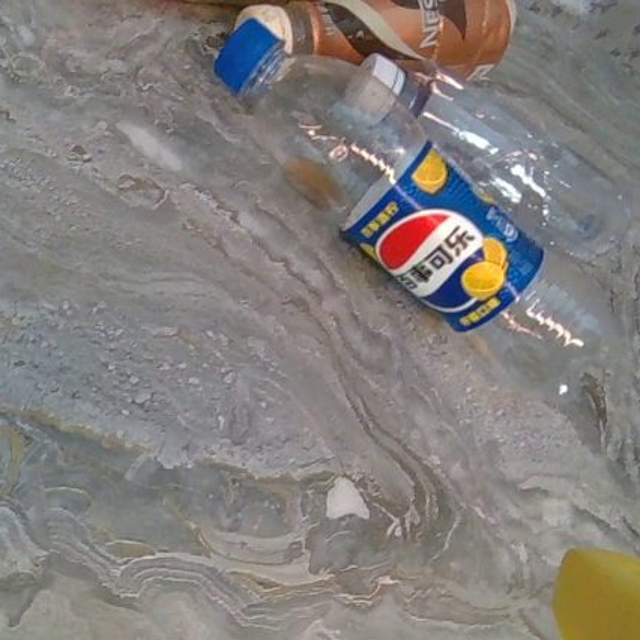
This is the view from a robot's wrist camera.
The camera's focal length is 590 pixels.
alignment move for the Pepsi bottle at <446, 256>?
3.1 inches right / 0.1 inches up

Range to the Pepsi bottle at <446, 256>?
10.1 inches

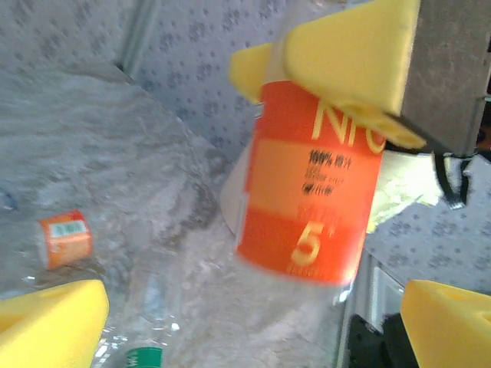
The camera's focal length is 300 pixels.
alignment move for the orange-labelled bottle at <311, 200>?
0.9 inches right / 0.7 inches up

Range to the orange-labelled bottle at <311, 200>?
4.5 inches

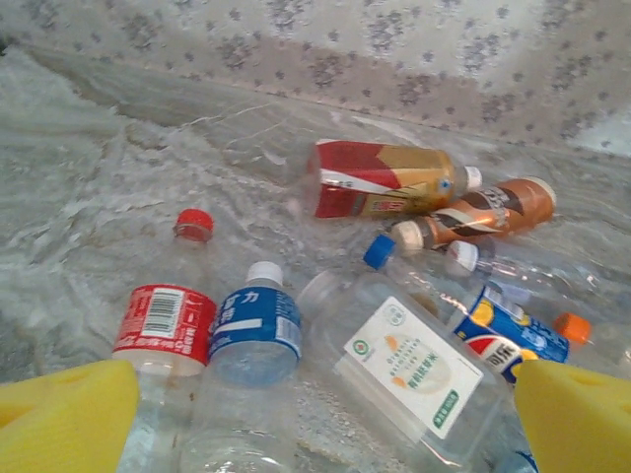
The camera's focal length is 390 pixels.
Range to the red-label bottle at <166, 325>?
9.8 inches

